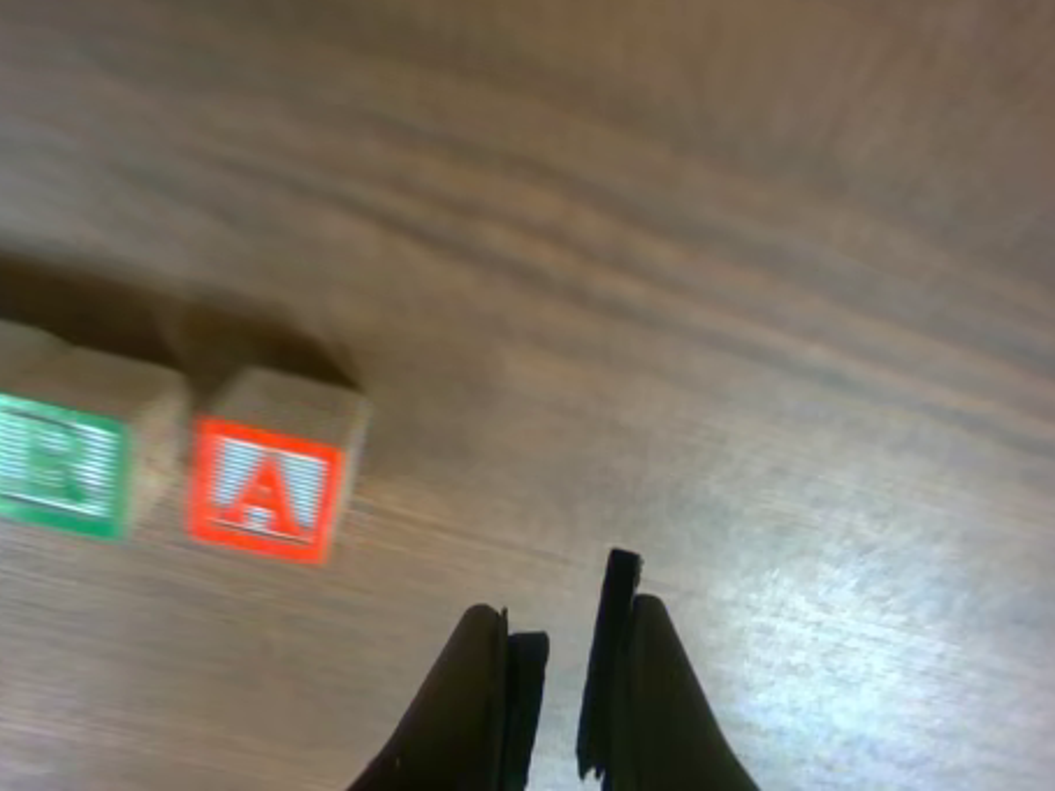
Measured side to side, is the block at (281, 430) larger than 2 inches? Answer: no
